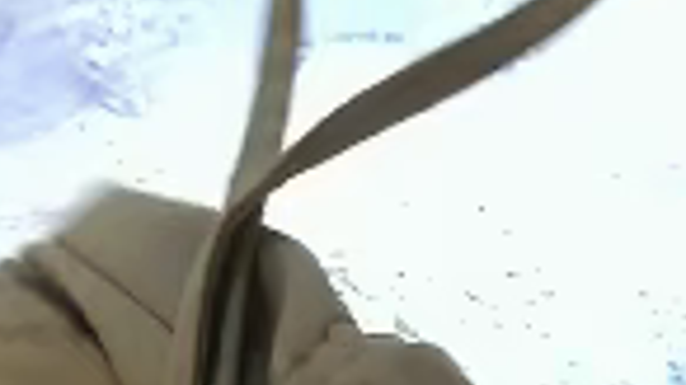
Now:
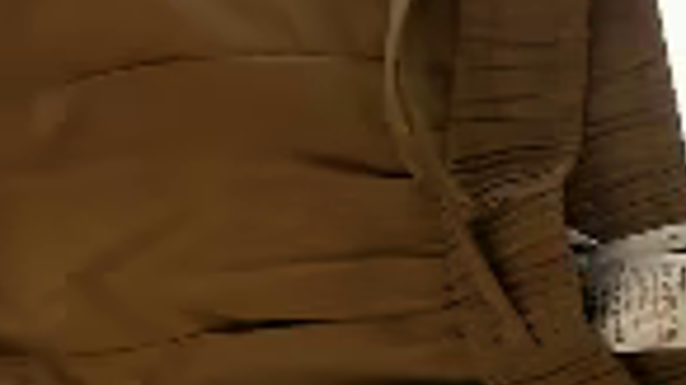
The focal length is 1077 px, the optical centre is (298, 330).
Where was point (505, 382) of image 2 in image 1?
out of view
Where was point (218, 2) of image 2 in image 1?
out of view
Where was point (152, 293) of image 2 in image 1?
out of view
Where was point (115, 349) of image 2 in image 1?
out of view
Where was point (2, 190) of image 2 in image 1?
out of view
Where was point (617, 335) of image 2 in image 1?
out of view
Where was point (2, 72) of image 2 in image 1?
out of view
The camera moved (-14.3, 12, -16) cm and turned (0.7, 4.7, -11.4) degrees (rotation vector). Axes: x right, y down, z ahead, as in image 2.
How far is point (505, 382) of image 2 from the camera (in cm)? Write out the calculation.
Match in image 1: out of view, so can't triangulate
Depth by eye ~ 40.0 cm
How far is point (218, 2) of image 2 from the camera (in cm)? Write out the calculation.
Match in image 1: out of view, so can't triangulate
Depth by eye ~ 43.9 cm
